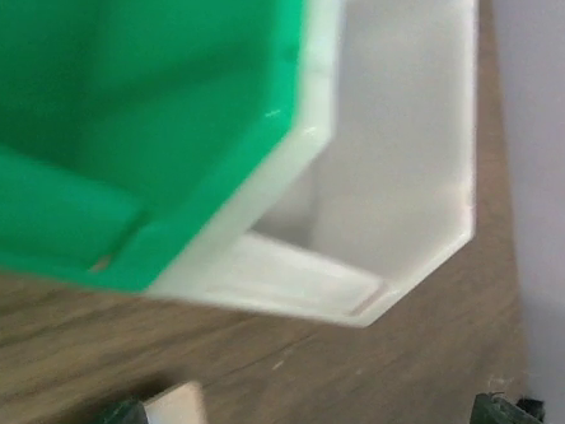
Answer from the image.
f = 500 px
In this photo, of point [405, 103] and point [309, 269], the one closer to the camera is point [309, 269].
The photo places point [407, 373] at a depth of 32.0 cm.
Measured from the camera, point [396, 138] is 23.0 cm away.
